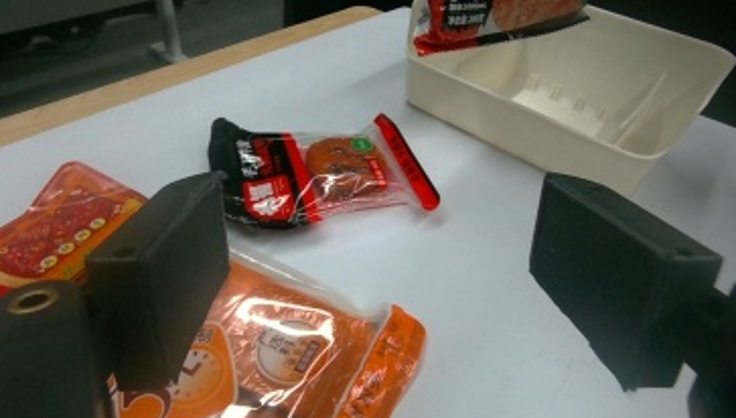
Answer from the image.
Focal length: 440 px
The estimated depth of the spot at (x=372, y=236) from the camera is 29.8 cm.
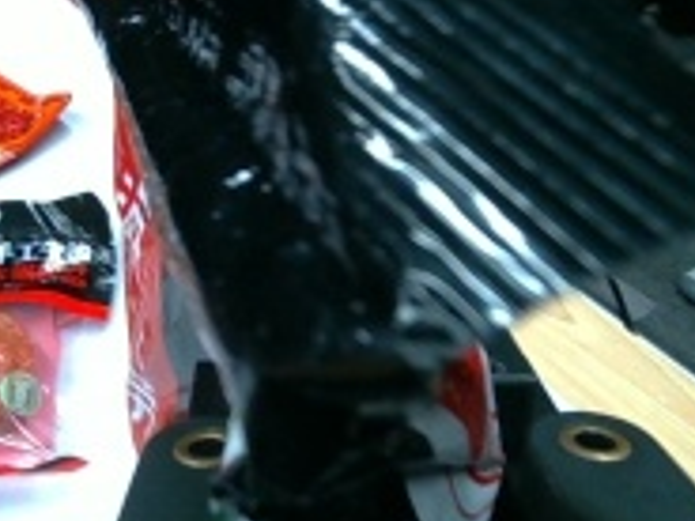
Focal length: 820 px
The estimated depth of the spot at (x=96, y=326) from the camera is 33.8 cm.
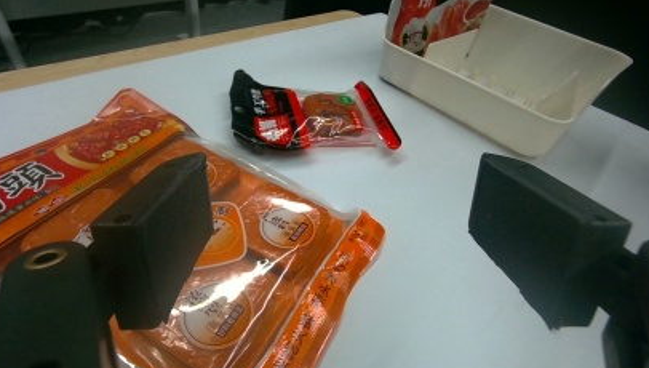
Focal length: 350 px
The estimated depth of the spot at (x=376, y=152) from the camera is 33.2 cm.
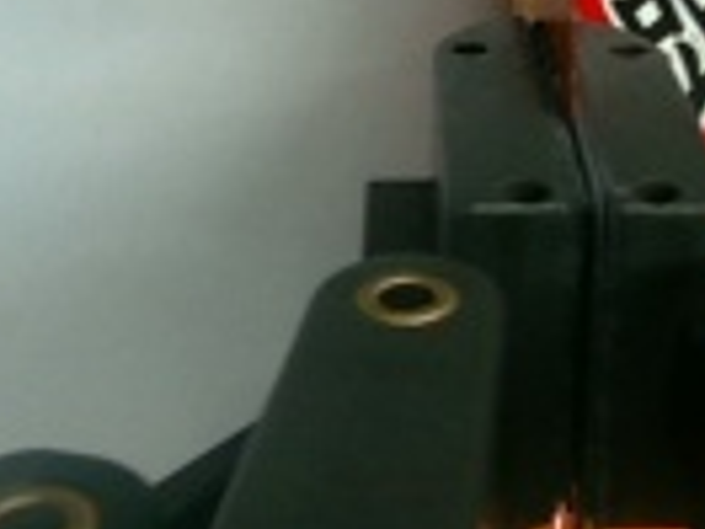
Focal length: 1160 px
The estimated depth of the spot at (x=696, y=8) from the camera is 13.4 cm.
